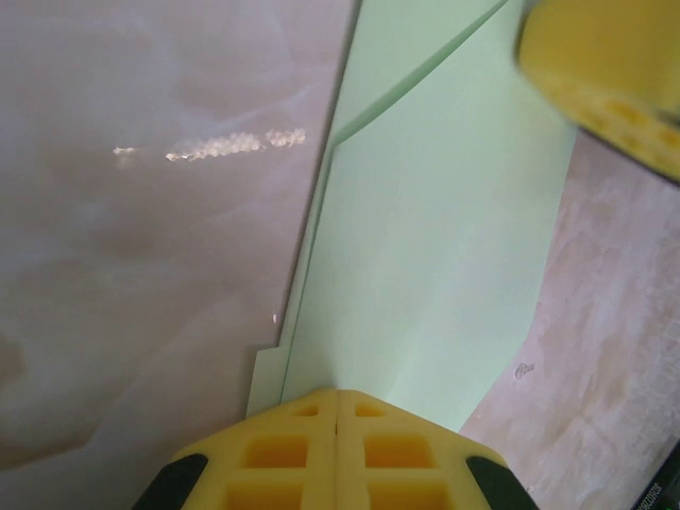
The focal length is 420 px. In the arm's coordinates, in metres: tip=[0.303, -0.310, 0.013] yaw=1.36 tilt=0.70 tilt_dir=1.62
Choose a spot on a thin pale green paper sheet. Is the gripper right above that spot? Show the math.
Thin pale green paper sheet: at (440, 201)
Going straight down, the gripper lands at: (332, 408)
Offset right in the picture: about 0.031 m
Offset up in the picture: about 0.045 m
Picture right, in the arm's axes = (cos(yaw), sin(yaw)) = (cos(1.36), sin(1.36)) = (0.209, 0.978)
Picture up, in the arm's axes = (-sin(yaw), cos(yaw)) = (-0.978, 0.209)
Move = offset right * picture right + offset up * picture up = 0.031 * (0.209, 0.978) + 0.045 * (-0.978, 0.209) = (-0.038, 0.040) m
Goal = tip + move = (0.303, -0.310) + (-0.038, 0.040) = (0.265, -0.270) m
Length of the move = sqrt((-0.038)^2 + 0.040^2) = 0.055 m
Lined up (within 0.02 m)? 0.055 >= 0.02, so no
